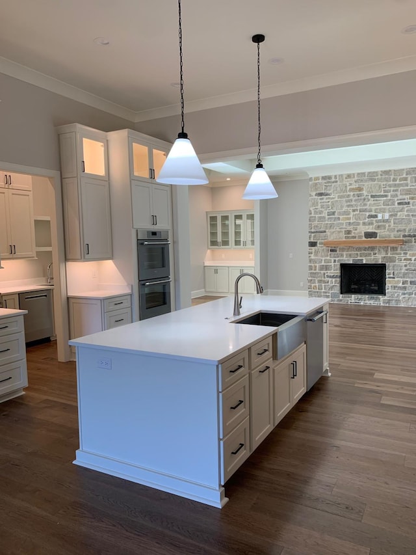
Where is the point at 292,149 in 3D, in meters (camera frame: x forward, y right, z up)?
(5.20, 1.06, 1.59)

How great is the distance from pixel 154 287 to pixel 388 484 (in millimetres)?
3838

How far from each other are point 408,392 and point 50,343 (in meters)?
4.82

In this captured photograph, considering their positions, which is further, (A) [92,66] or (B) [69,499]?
(A) [92,66]

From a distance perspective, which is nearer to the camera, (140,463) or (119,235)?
(140,463)

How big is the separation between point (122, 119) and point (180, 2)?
2897 millimetres

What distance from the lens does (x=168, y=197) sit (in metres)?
5.96

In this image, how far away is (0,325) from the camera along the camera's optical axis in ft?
12.4

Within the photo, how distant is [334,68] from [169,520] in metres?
4.67

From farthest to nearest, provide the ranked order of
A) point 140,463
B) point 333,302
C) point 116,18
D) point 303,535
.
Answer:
point 333,302
point 116,18
point 140,463
point 303,535

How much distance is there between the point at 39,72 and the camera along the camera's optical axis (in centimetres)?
460

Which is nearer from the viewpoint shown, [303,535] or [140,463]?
[303,535]

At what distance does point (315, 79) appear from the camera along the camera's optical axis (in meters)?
4.88

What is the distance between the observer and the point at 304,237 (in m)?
10.1

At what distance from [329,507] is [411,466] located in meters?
0.74

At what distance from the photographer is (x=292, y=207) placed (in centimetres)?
1021

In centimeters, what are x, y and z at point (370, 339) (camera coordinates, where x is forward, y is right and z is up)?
(591, 231, -89)

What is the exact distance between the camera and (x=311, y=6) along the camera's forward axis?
132 inches

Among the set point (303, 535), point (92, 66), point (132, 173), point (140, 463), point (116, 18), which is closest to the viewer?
point (303, 535)

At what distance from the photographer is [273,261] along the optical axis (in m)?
10.5

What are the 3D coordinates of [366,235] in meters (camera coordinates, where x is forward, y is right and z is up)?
(9.19, 3.50, 0.92)

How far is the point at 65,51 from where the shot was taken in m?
4.07

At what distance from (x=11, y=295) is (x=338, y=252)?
22.8ft
